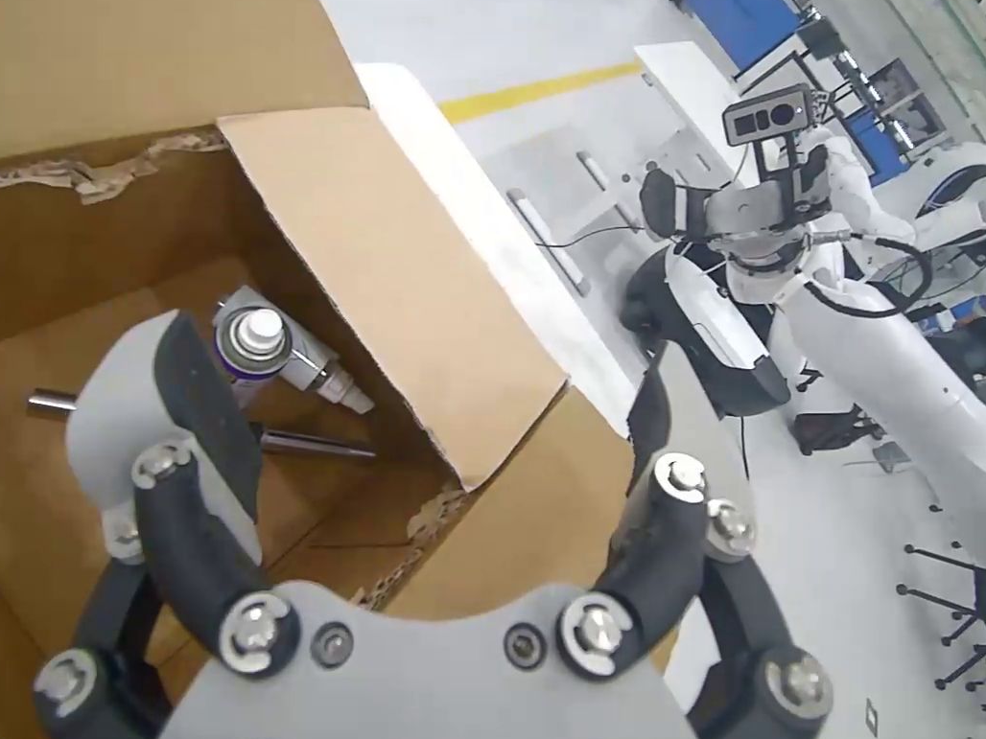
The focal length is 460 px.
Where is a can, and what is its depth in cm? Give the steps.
Pixel: (250, 338)
Opposite edges: (239, 311), (269, 380)
Size in pixels = sqrt((269 - 239)^2 + (380 - 311)^2) = 75 px
Physical size: about 4.3 cm
Depth = focal length * physical size / size in pixels = 460 * 4.3 / 75 = 26.4 cm
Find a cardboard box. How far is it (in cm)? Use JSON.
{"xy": [71, 124], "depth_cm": 18.8}
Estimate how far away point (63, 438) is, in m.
0.270
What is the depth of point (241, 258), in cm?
38.0
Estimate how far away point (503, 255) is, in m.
0.599
